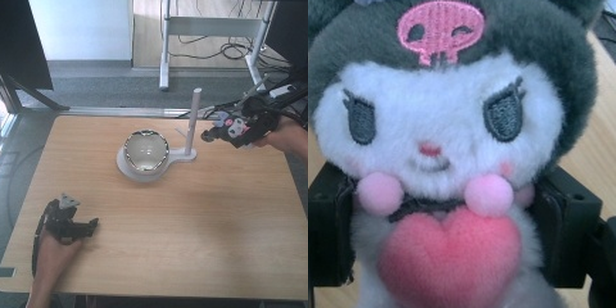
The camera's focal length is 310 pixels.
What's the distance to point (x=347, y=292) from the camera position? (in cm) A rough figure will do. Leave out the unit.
27

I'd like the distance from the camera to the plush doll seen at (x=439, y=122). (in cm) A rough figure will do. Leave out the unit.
7

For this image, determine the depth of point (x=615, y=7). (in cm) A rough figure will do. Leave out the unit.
114

